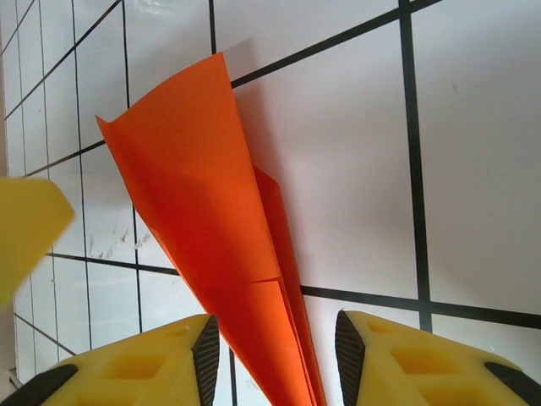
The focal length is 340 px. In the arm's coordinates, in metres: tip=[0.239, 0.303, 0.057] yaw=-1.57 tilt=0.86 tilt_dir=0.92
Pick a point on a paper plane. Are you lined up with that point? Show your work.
Paper plane: at (203, 220)
Where the gripper would land if lowered straight down: (359, 296)
Offset right in the picture ~ -0.064 m
Offset up in the picture ~ 0.030 m
Picture right, in the arm's axes = (cos(yaw), sin(yaw)) = (cos(-1.57), sin(-1.57)) = (0.001, -1.000)
Picture up, in the arm's axes = (-sin(yaw), cos(yaw)) = (1.000, 0.001)
Move = offset right * picture right + offset up * picture up = -0.064 * (0.001, -1.000) + 0.030 * (1.000, 0.001) = (0.030, 0.064) m
Goal = tip + move = (0.239, 0.303) + (0.030, 0.064) = (0.269, 0.367) m
Length of the move = sqrt(0.030**2 + 0.064**2) = 0.071 m
Lined up (within 0.02 m)? 0.071 >= 0.02, so no
